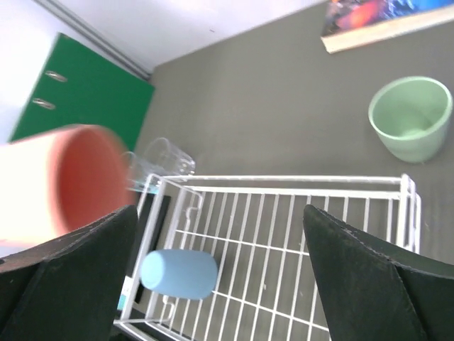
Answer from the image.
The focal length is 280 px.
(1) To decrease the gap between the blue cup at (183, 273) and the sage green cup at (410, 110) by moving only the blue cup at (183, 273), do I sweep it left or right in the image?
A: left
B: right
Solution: B
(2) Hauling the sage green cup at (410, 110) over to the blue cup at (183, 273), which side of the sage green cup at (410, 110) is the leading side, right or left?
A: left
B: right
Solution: A
